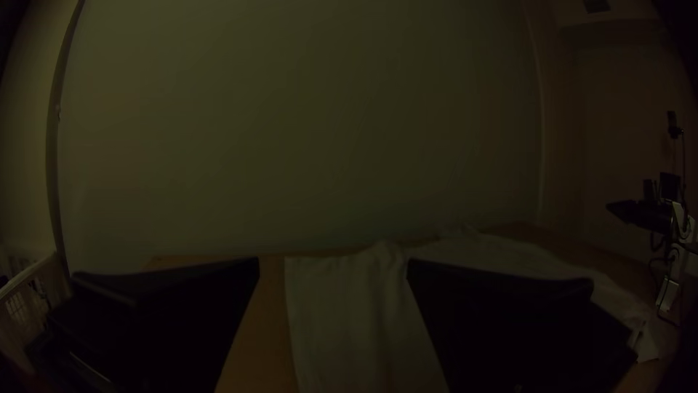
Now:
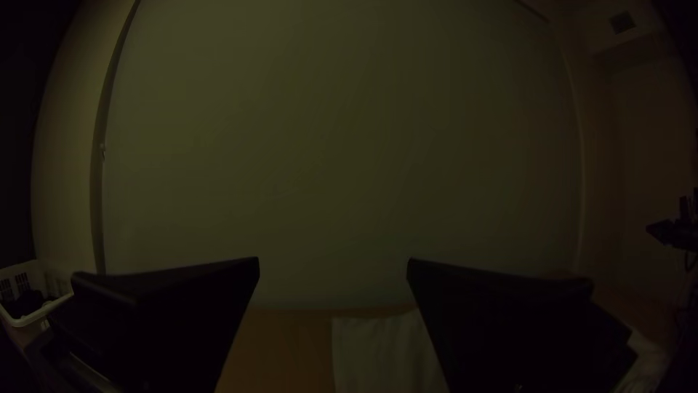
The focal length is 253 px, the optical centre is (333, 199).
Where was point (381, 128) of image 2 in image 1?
[331, 67]
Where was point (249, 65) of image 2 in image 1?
[203, 10]
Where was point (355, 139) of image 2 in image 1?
[304, 76]
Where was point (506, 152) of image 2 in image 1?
[461, 100]
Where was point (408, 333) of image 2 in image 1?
[363, 270]
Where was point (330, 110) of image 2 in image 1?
[280, 49]
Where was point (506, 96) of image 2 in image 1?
[463, 48]
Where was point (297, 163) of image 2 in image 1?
[245, 100]
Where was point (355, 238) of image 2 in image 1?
[305, 175]
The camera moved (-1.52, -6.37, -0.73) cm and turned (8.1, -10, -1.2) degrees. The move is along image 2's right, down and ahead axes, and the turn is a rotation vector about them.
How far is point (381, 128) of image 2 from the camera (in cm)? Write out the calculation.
In image 1: (331, 67)
Lens distortion: too large to triangulate
Depth ≈ 56.3 cm
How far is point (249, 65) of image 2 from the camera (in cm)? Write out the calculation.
In image 1: (203, 10)
Lens distortion: too large to triangulate
Depth ≈ 48.9 cm
